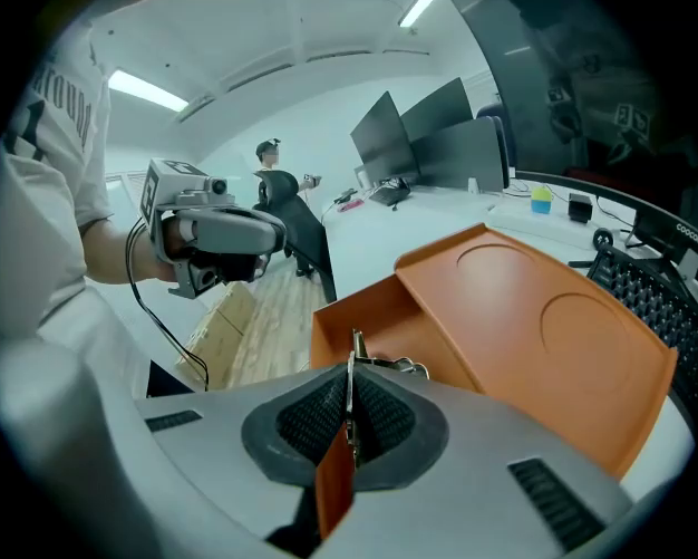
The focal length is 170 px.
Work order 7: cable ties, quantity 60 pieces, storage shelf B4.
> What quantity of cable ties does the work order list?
60 pieces
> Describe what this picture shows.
A wrist-level fisheye view shows a gripper in front of an orange container and its lid on a white desk, with people, monitors and a keyboard in a bright office.
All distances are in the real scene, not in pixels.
> Measure pixel (469, 288) to pixel (306, 244), straight line. Answer in a sentence.
Measured point to point, pixel (469, 288) and pixel (306, 244) are 67.0cm apart.
> What is the Euclidean distance between the chair seen at (290, 217) and pixel (337, 277)? Answer in a sentence.
The straight-line distance between the chair seen at (290, 217) and pixel (337, 277) is 47.2cm.
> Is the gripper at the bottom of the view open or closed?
Closed on something thin
> Find the distance between the chair seen at (290, 217) and the camera. Answer in a sentence.
The distance between the lens and the chair seen at (290, 217) is 70.9cm.
> closer one? pixel (279, 297) / pixel (337, 162)
Answer in a sentence.
Of pixel (279, 297) and pixel (337, 162), the one in front from the camera's view is pixel (279, 297).
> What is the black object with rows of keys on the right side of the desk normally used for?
It is used for typing text and commands into a computer.
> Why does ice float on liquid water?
Ice floats because it is less dense than liquid water.
